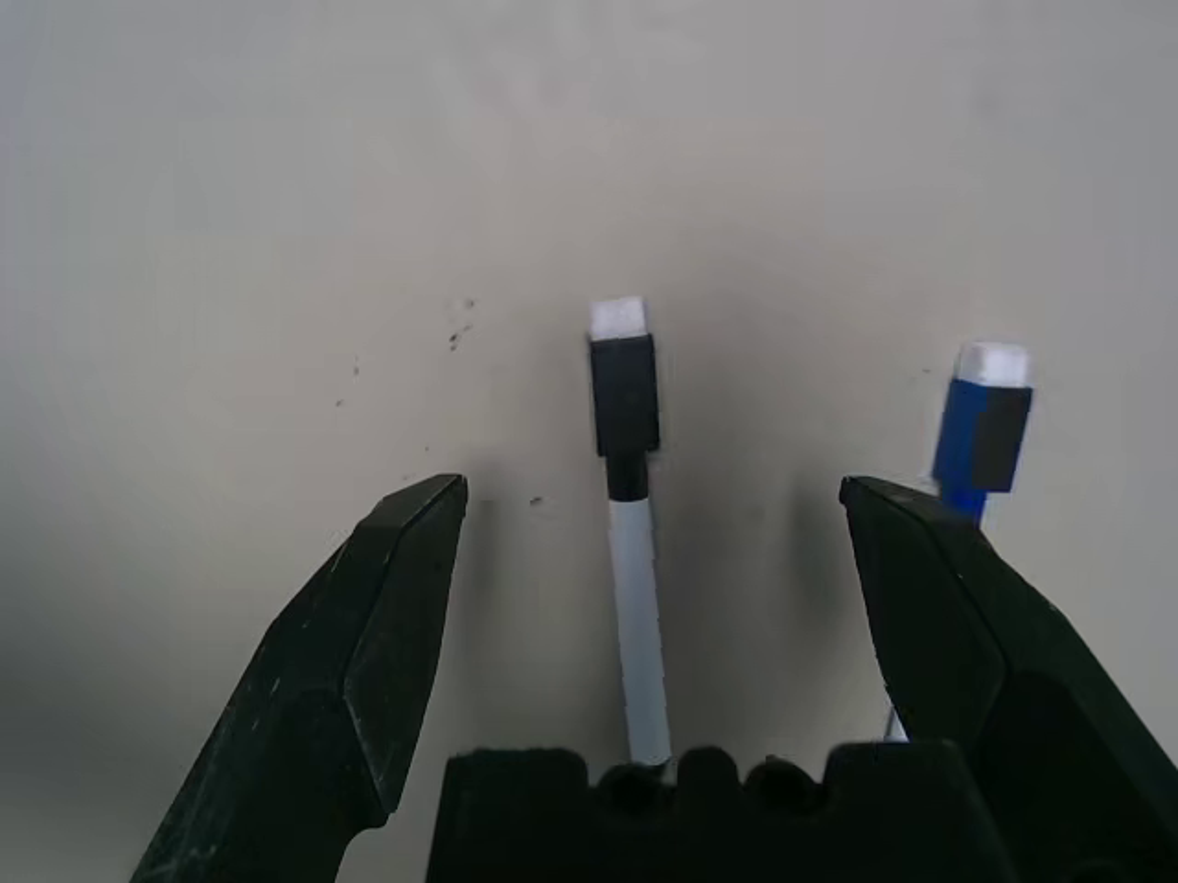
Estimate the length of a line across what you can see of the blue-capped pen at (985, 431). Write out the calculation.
True span ≈ 1.6 cm
Opposite edges: (943, 422), (1021, 440)
Span in the image = √((1021 − 943)² + (440 − 422)²) = 80 px
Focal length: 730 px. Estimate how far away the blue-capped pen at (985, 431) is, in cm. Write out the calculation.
Distance = focal length × true span ÷ span in the image = 730 × 1.6 ÷ 80 = 14.6 cm
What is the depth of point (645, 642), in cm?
16.6
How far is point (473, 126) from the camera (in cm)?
13.4
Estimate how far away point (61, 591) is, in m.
0.149
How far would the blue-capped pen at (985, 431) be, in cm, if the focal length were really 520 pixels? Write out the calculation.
Distance = focal length × true span ÷ span in the image = 520 × 1.6 ÷ 80 = 10.4 cm
